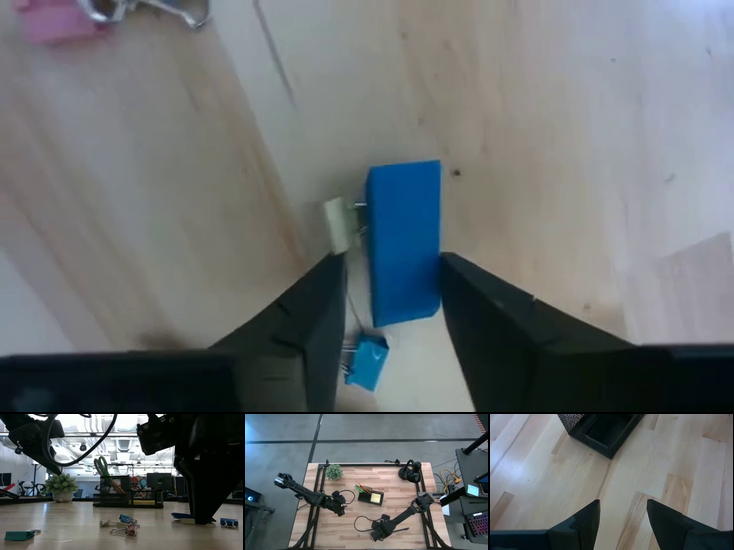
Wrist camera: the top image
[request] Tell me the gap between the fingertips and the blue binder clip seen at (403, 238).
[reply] 1.8cm
